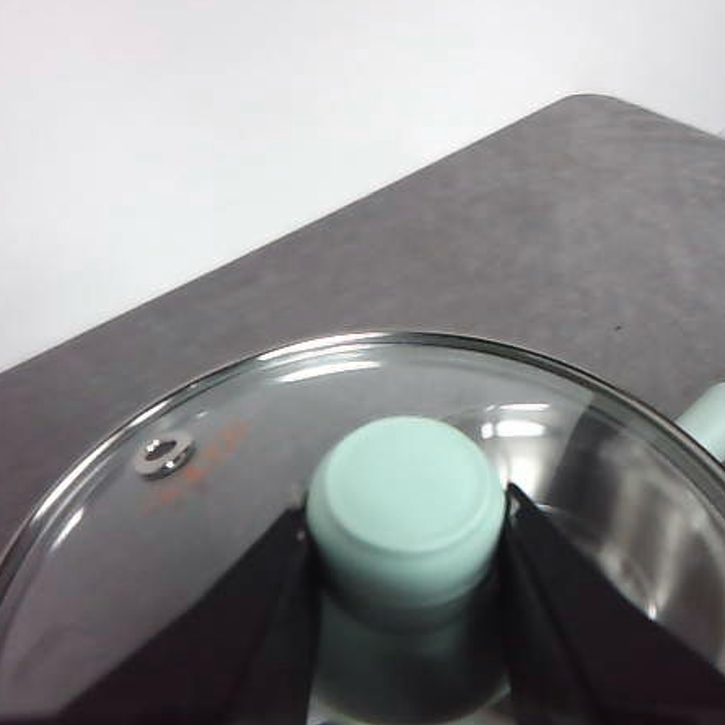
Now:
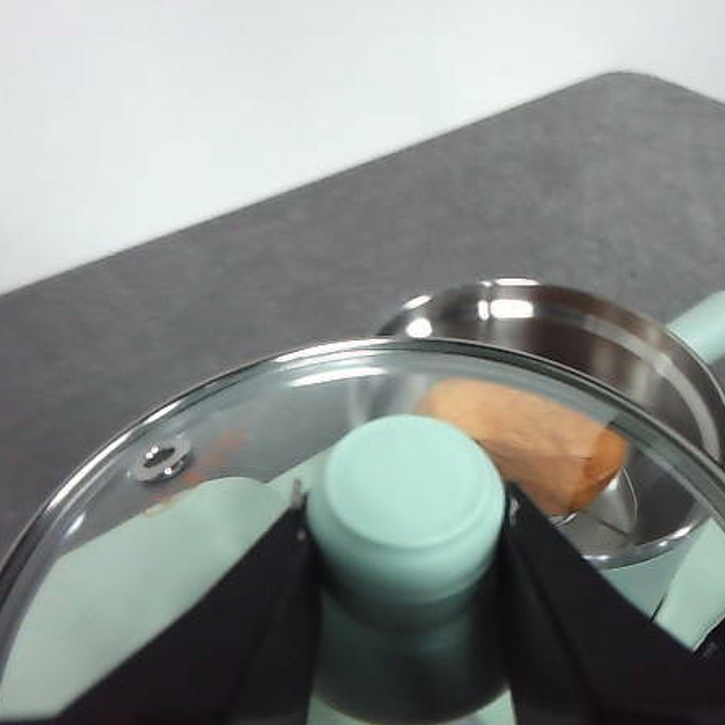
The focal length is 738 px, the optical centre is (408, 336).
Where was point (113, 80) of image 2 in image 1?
[64, 161]
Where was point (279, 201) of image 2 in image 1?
[247, 262]
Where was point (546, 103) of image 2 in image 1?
[513, 135]
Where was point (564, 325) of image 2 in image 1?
hidden
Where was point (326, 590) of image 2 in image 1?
on the gripper
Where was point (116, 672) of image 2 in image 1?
on the gripper
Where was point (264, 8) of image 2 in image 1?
[222, 71]
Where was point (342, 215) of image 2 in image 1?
[315, 276]
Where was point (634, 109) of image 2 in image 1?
[602, 138]
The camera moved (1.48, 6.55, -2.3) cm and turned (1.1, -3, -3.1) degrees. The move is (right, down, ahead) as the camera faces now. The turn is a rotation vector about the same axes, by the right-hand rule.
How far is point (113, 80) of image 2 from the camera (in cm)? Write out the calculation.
Same point in image 1: (64, 161)
Lens distortion: small
Without the rotation = (64, 161) rotated by (-1.1, 3, 3.1) degrees = (121, 163)
Disparity in y = 163 − 80 = 83 px
Pixels from centre = 163 − 336 = -173 px
Depth = (focal length × move down − pixels from centre × move ahead) ÷ disparity = (738 × 6.55 − (-173) × (-2.3)) ÷ 83 = (4833.9 − 397.9) ÷ 83 = 4436 ÷ 83 = 53.4 cm
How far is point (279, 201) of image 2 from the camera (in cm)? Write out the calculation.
Same point in image 1: (247, 262)
Lens distortion: small
Without the rotation = (247, 262) rotated by (-1.1, 3, 3.1) degrees = (291, 269)
Disparity in y = 269 − 201 = 68 px
Pixels from centre = 269 − 336 = -67 px
Depth = (focal length × move down − pixels from centre × move ahead) ÷ disparity = (738 × 6.55 − (-67) × (-2.3)) ÷ 68 = (4833.9 − 154.1) ÷ 68 = 4679.8 ÷ 68 = 68.8 cm
